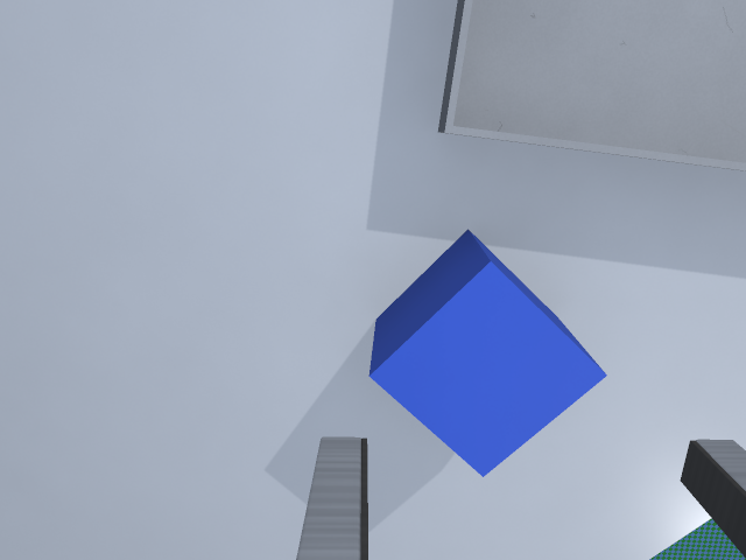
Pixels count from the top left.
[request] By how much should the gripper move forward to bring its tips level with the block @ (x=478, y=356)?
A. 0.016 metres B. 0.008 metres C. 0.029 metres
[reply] C
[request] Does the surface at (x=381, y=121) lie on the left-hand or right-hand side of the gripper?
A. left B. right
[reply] A
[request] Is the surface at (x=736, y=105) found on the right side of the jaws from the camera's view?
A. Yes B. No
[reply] A
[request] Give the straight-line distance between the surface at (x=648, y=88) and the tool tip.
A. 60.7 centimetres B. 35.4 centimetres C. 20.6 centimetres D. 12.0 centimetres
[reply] D
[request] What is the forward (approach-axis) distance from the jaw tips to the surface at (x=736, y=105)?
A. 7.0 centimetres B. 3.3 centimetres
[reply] A
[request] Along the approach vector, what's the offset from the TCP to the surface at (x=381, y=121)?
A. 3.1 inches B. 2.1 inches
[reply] A
